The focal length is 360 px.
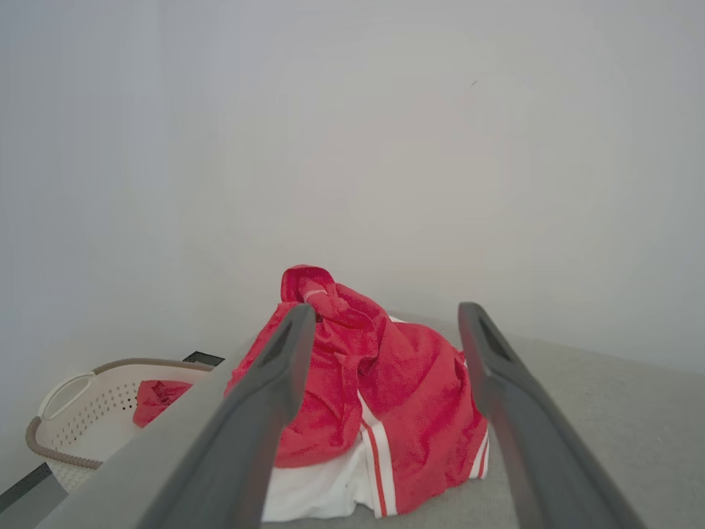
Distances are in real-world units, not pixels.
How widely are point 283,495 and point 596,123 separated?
1.961 ft

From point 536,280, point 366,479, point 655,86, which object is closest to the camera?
point 366,479

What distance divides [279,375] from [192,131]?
2.486ft

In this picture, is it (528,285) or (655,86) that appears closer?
(655,86)

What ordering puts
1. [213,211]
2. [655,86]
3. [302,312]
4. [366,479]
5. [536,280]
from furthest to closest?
[213,211], [536,280], [655,86], [366,479], [302,312]

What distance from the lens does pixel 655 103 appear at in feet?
1.479

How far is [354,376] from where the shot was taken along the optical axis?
307mm

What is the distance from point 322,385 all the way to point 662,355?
0.633 metres

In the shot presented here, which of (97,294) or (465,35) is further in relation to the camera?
(97,294)

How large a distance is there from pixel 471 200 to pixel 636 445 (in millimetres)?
406

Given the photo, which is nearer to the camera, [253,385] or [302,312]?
[253,385]

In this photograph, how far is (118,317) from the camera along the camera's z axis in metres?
0.801

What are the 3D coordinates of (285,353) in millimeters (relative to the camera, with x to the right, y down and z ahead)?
(-15, 20, 84)

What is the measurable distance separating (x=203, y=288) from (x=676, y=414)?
34.03 inches

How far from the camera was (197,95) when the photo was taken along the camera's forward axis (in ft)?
2.246

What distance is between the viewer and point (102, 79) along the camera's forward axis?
2.167 ft

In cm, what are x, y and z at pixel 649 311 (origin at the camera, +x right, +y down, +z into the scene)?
(50.6, 8.1, 55.7)

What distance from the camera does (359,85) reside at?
575 mm

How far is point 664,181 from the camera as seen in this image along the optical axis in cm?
48.3

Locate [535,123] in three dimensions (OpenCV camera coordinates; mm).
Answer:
(278, -216, 511)

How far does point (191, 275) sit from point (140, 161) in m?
0.268

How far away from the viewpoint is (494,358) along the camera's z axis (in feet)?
0.245

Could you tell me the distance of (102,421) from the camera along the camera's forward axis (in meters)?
0.727
